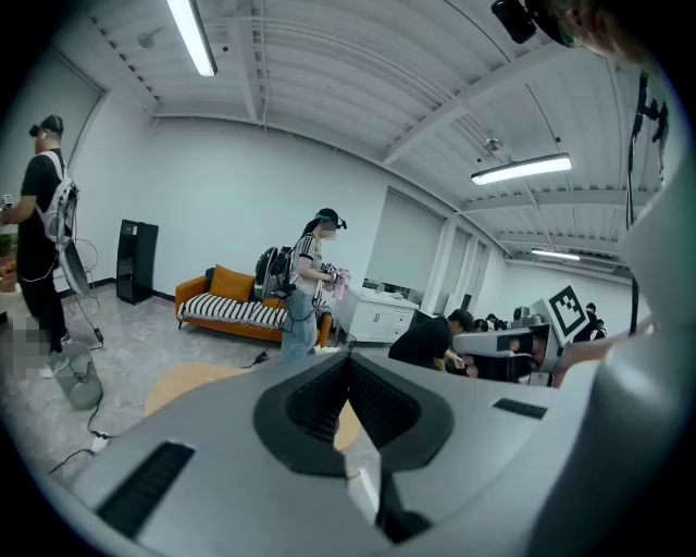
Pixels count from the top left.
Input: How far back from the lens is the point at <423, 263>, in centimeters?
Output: 313.4 centimeters
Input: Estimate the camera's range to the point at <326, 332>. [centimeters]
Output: 176.7 centimeters
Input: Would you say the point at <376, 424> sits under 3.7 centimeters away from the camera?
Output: nope
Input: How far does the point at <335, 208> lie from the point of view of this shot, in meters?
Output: 2.282 meters
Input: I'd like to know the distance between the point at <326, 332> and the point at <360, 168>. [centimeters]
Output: 240.7 centimeters
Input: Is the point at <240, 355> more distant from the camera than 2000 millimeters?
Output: nope
